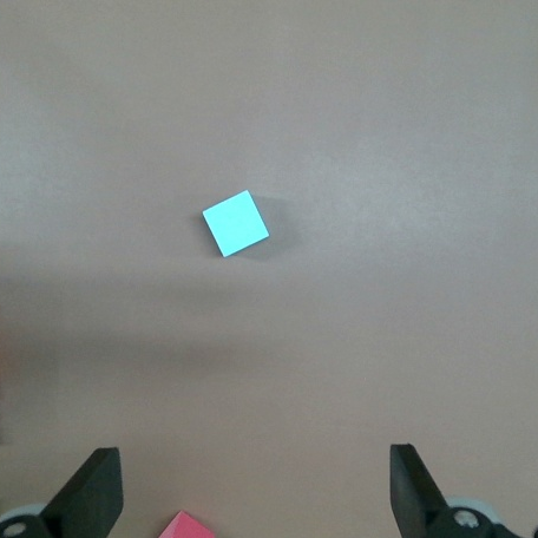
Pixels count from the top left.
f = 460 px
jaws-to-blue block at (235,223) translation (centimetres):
left: 4.5 / up: 8.8 / forward: 37.8
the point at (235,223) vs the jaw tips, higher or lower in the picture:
higher
